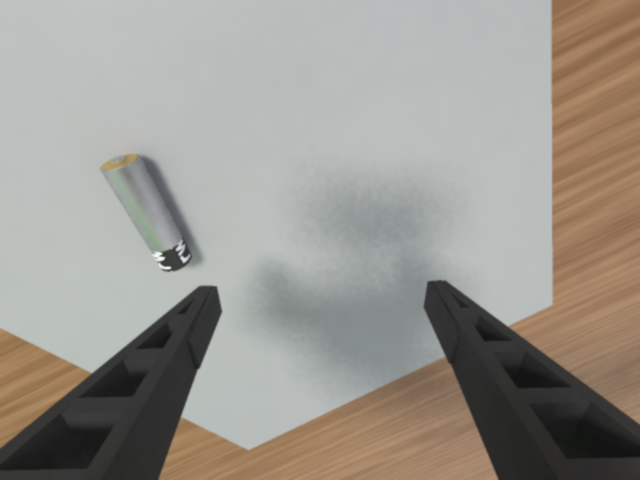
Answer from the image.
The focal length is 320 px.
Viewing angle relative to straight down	38 degrees
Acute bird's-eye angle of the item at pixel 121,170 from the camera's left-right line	81 degrees
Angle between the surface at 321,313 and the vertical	90 degrees
